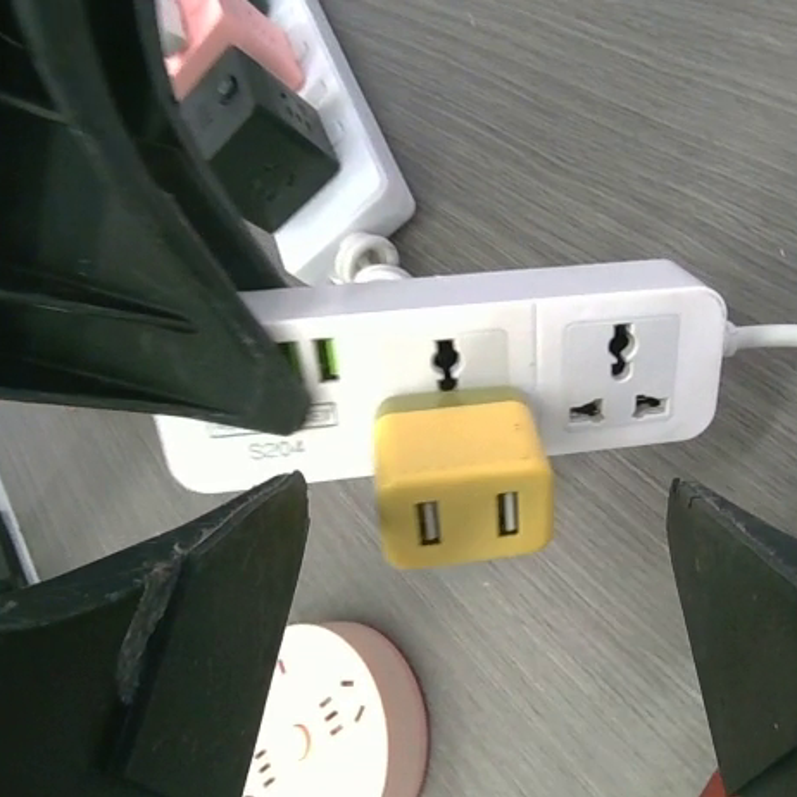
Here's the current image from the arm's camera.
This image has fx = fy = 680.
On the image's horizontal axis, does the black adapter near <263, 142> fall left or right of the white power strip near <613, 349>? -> Left
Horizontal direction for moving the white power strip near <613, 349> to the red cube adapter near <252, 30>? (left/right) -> Left
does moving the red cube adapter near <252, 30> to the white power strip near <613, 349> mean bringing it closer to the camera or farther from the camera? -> Closer
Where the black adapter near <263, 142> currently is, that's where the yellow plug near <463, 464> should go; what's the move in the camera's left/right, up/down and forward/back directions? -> Left 109 mm, up 147 mm, forward 189 mm
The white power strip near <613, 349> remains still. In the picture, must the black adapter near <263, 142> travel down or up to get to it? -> Down
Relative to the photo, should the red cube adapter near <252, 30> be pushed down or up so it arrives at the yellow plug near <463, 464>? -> Down
